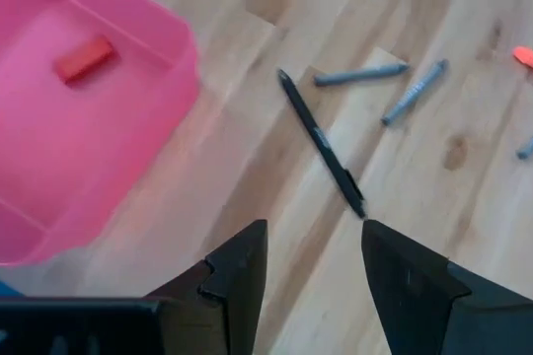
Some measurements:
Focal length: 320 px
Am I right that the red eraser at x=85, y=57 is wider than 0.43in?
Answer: Yes
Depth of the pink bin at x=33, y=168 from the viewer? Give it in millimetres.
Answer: 254
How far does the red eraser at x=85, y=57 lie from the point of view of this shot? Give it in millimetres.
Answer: 265
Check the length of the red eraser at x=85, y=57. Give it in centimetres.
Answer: 5.0
